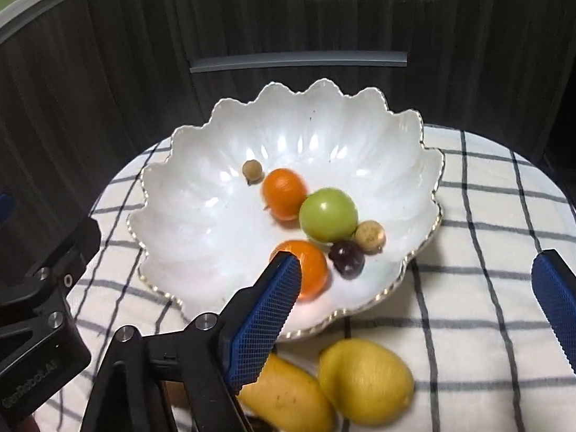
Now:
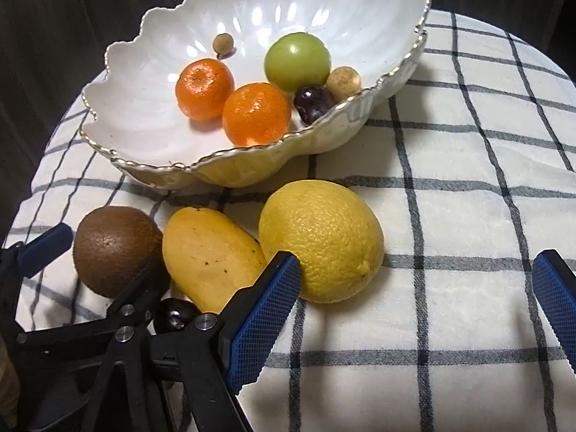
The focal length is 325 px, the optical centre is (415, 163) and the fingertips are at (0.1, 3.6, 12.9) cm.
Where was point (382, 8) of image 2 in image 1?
[399, 152]
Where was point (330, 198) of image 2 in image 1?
[373, 357]
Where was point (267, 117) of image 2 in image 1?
[310, 276]
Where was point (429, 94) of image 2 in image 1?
[442, 235]
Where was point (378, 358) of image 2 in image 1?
out of view
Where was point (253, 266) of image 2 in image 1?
[313, 397]
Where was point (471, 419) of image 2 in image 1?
out of view
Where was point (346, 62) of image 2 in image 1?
[370, 213]
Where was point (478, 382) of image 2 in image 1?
out of view
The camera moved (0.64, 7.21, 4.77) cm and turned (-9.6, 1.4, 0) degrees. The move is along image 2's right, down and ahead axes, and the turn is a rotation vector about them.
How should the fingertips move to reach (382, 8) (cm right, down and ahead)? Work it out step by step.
Same point in image 1: (399, 152)
Lens distortion: too large to triangulate
Depth by eye ≈ 25.9 cm
Right of the camera ≈ -2.8 cm
Down from the camera ≈ -13.4 cm
Offset = (right, down, depth) − fingertips = (-2.8, -13.4, 25.9) − (0.1, 3.6, 12.9) = (-2.9, -17.0, 13.0) cm
Would closing now pinch that exact spot? no
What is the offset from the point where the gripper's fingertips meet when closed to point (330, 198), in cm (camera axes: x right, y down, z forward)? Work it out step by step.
Same point in image 1: (373, 357)
Lens distortion: too large to triangulate
Depth by eye ≈ 13.3 cm
Right of the camera = (x − centre x) × depth / focal length = (330 − 415) × 13.3 / 325 = -3.5 cm
Down from the camera = (y − centre y) × depth / focal length = (198 − 163) × 13.3 / 325 = 1.4 cm
Offset = (right, down, depth) − fingertips = (-3.5, 1.4, 13.3) − (0.1, 3.6, 12.9) = (-3.6, -2.2, 0.4) cm
Would closing now pinch that exact spot? no
